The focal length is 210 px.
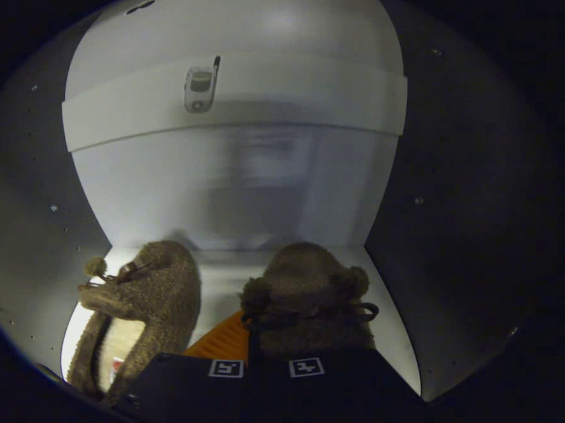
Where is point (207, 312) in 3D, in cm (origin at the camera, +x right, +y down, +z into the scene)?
(-6.5, 10.3, 15.6)

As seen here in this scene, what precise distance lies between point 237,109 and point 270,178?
3.04 inches

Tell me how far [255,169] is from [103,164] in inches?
6.47

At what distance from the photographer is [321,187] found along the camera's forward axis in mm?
199

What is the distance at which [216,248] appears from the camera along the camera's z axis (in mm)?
233

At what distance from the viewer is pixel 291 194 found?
0.657ft

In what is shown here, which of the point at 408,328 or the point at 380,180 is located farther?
the point at 380,180

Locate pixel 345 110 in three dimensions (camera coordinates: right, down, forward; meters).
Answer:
(0.055, -0.099, 0.154)

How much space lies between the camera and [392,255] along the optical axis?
19.3cm

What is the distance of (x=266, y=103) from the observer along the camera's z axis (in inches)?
5.76

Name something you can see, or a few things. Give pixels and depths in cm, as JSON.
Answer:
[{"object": "white shoe cabinet", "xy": [237, 189], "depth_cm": 19.2}]

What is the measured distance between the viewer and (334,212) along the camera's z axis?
0.219 meters

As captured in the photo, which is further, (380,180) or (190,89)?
(380,180)

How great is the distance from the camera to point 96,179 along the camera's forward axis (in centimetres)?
16.1

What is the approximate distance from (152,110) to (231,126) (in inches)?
2.96

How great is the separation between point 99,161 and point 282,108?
19.3 cm

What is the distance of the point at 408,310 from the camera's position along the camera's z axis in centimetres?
15.1
